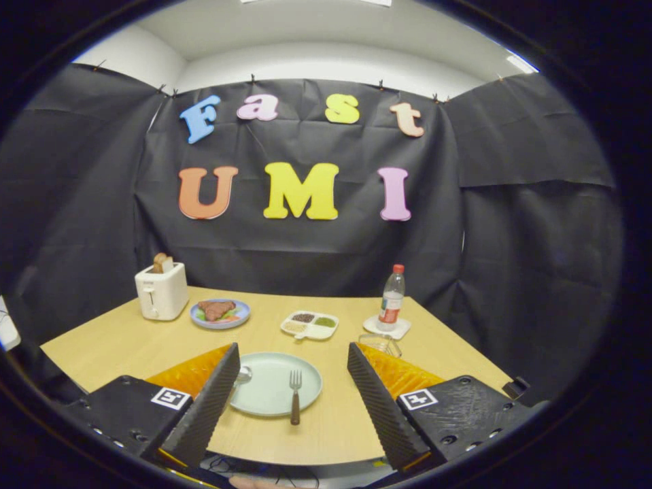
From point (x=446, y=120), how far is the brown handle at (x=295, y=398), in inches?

Around 63.7 in.

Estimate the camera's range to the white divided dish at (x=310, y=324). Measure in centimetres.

It's 61.0 cm away.

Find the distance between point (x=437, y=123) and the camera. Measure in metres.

It's roughly 1.002 m from the lens.

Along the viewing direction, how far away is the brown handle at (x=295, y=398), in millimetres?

Close to 289 mm.

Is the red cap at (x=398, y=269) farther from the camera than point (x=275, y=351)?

Yes.

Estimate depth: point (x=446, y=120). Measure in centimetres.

I'd say 98.7 cm.

